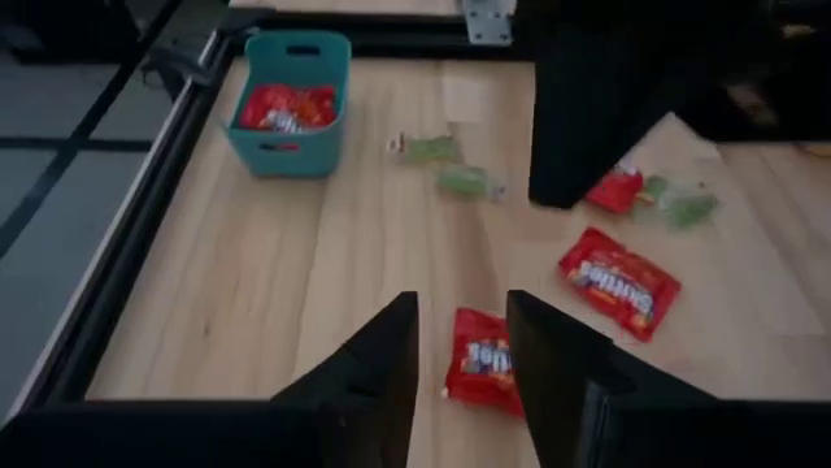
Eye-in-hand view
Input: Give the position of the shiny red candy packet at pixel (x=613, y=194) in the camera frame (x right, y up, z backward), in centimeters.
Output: (16.9, 3.7, -36.2)
